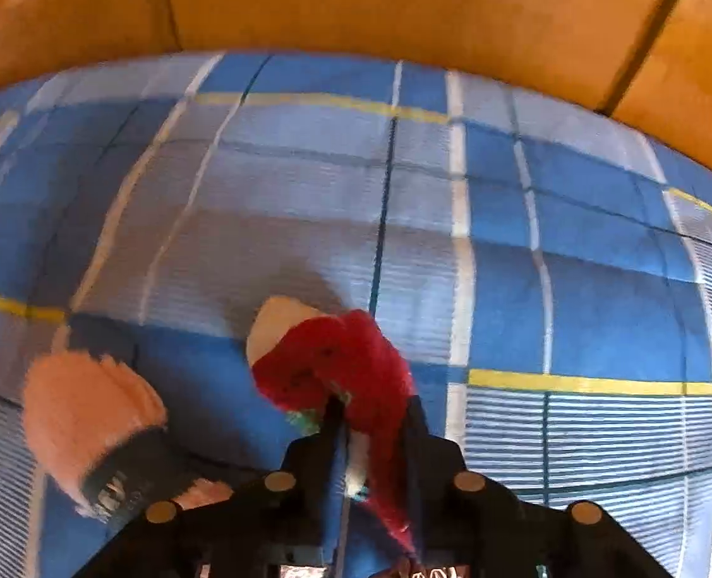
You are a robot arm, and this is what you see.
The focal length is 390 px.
### How far is the surface at (92, 310) from where the picture was taken? Answer in cm. A rough figure will do. Return JSON.
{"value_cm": 15}

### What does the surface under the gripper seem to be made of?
It seems to be woven fabric.

### Give me the range from the camera to the red plush toy at (343, 361). Answer in cm. A rough figure will do. Return JSON.
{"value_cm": 11}

### I'd like to know which is nearer the camera: the pink fluffy sock at (88, 421) or the blue checked bed at (603, 305). Return JSON.
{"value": "pink fluffy sock"}

### Compute the depth of the surface at (658, 397) in camera coordinates. Answer in cm. A rough figure will do. Return JSON.
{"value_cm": 15}

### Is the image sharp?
No, it looks somewhat soft and blurry.

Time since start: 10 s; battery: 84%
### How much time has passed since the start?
10 s

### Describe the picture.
A black gripper reaches over a checked cloth towards a fuzzy item, with another fuzzy item lying nearby.

